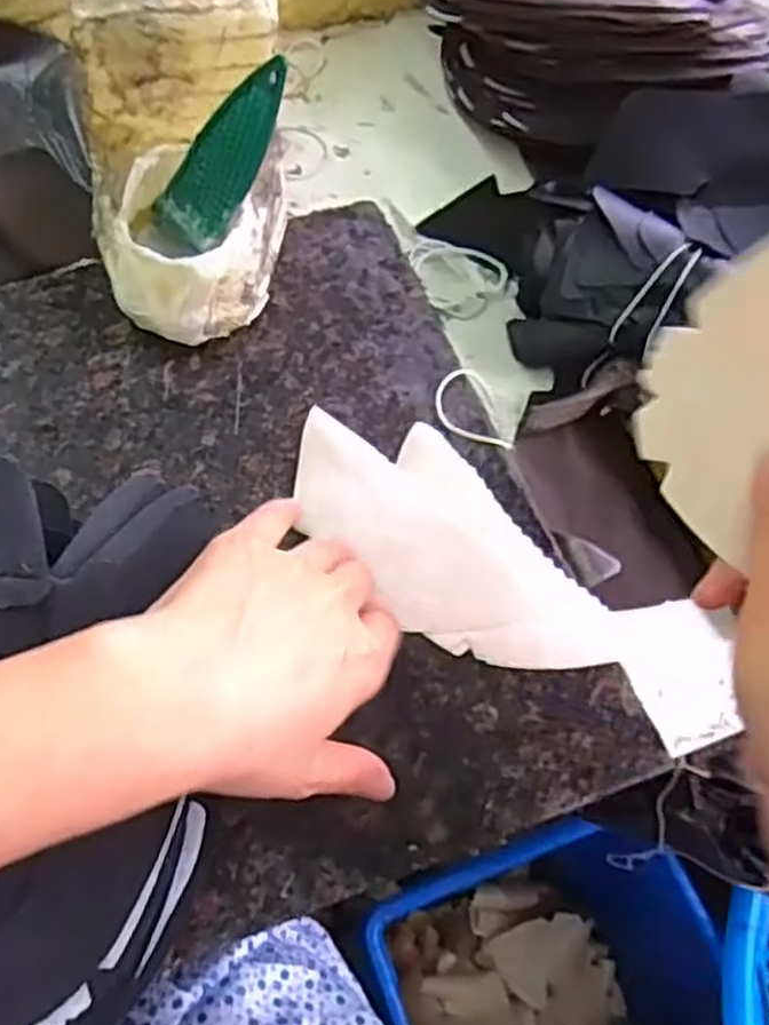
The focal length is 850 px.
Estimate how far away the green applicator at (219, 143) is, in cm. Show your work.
Edge pixels: (285, 60), (170, 246)
Physical size ~ 10.6 cm
Size in pixels = sqrt((285 - 170)**2 + (246 - 60)**2) = 219 px
Depth = focal length * physical size / size in pixels = 850 * 10.6 / 219 = 41.1 cm
